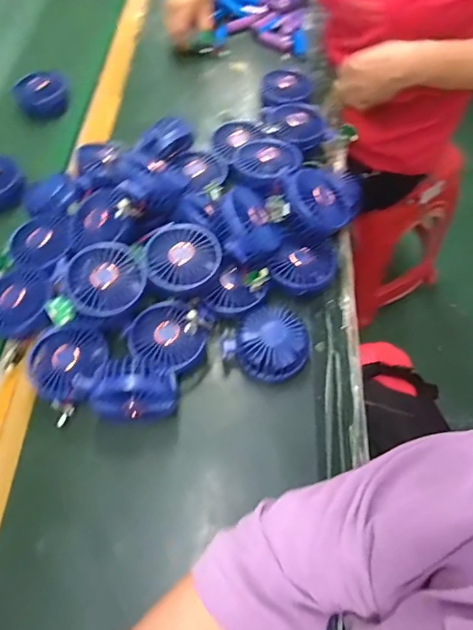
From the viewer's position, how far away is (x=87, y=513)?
471 mm

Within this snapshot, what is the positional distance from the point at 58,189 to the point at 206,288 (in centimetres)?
27.6

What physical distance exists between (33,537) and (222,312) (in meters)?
0.311

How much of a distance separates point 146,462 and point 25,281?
0.267m

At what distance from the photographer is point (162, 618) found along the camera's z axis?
0.406 meters

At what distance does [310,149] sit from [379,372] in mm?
398

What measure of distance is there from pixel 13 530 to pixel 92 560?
9.0 centimetres

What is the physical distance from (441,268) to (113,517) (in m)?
1.390

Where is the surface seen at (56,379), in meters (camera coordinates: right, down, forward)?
(-0.199, 0.071, 0.501)

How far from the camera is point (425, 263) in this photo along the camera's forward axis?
4.508ft

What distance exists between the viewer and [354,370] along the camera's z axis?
55.4cm

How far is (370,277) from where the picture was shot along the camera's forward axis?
1.233 m

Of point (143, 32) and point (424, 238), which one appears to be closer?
point (143, 32)

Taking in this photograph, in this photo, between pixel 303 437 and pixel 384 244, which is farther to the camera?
pixel 384 244

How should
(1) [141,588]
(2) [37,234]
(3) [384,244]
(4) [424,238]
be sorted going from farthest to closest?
(4) [424,238], (3) [384,244], (2) [37,234], (1) [141,588]

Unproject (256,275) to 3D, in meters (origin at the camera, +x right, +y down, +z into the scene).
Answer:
(0.025, -0.049, 0.558)

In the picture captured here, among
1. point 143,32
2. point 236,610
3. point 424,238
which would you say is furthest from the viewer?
point 424,238

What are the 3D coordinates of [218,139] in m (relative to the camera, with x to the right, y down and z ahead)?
(-0.027, -0.266, 0.692)

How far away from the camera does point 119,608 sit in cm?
42.9

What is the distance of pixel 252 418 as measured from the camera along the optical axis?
0.547m

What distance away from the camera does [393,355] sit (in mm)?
823

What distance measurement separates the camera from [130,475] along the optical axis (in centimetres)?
49.6

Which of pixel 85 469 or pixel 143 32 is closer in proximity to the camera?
pixel 85 469
